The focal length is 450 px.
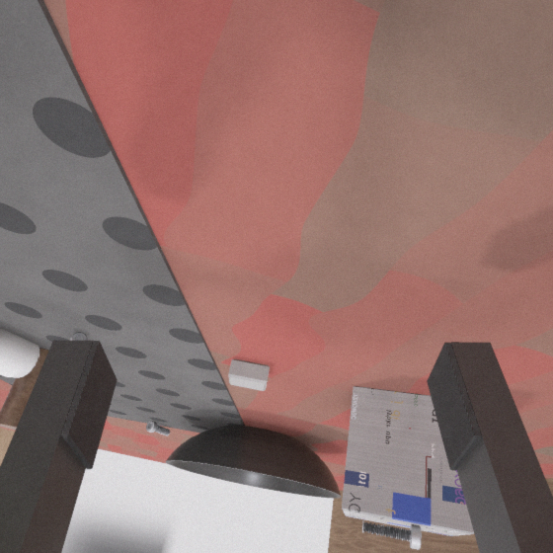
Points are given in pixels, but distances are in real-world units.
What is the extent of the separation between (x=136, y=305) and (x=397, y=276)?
128 millimetres

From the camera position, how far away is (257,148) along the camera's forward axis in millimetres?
117

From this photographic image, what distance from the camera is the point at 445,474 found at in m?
0.246

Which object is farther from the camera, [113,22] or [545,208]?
[545,208]

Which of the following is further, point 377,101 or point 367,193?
point 367,193

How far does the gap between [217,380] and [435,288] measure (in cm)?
19.7

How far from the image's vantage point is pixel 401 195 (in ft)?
0.401

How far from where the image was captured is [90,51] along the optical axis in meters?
0.100

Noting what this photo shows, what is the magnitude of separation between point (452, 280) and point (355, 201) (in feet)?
0.170

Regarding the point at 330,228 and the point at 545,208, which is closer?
the point at 545,208

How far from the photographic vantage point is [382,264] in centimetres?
15.4

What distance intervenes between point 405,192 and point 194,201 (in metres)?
0.064

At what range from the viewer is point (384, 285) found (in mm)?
166

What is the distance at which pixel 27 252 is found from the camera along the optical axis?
19.1 cm

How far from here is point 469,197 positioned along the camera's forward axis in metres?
0.119

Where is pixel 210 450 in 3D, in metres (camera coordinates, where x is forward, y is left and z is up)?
(0.404, 0.059, -0.155)

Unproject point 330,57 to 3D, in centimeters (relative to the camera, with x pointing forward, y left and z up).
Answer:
(9.1, -1.1, 4.4)
